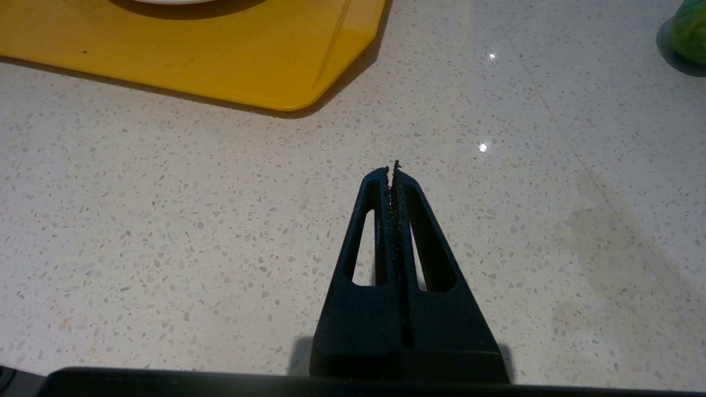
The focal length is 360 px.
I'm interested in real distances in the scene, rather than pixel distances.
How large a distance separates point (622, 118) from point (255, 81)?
0.281 metres

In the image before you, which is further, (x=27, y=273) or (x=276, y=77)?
(x=276, y=77)

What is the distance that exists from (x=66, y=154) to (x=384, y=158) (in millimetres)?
216

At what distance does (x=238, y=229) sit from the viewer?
8.64 inches

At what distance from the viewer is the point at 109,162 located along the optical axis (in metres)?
0.236

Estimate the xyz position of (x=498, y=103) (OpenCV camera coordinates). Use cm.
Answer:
(11.1, -7.3, 26.7)

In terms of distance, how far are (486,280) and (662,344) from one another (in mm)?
102

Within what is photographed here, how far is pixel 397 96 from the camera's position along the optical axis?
0.876 ft

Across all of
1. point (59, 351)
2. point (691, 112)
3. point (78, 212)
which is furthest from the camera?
point (691, 112)

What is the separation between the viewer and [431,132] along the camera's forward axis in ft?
0.834

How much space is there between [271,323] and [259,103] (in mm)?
146

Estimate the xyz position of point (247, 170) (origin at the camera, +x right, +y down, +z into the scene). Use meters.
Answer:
(-0.071, -0.020, 0.237)

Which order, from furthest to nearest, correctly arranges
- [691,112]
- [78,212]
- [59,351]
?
[691,112] → [78,212] → [59,351]

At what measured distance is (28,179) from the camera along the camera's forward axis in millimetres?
229

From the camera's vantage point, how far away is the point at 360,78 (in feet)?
0.898

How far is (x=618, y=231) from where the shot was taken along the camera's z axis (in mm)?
225

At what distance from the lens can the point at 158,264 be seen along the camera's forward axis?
0.685 feet

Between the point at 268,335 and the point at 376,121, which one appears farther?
the point at 376,121

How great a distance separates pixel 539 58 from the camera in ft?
0.944

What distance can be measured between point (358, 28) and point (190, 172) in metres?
0.156

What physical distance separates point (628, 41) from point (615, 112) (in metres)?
0.085

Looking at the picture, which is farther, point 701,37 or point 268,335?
point 701,37

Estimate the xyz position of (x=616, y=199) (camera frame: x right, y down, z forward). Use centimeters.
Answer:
(17.8, 0.0, 23.5)
